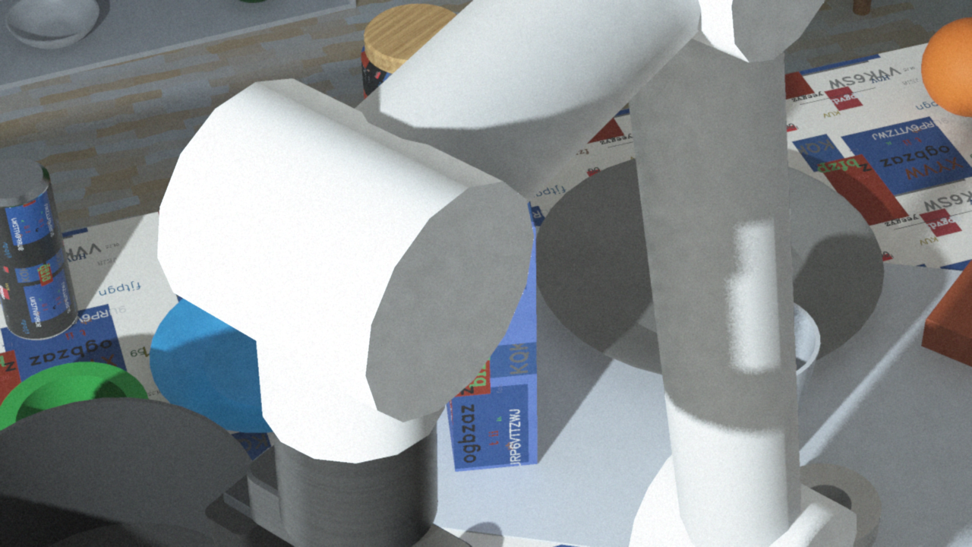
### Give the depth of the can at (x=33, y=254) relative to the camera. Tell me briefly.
Looks like 1.41m.

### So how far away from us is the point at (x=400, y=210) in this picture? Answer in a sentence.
The point at (x=400, y=210) sits about 0.63m away.

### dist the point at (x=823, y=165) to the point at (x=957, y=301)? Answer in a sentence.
The distance is about 0.21m.

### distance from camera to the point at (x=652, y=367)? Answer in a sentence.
Its depth is about 1.41m.

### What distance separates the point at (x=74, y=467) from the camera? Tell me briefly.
Looks like 1.29m.

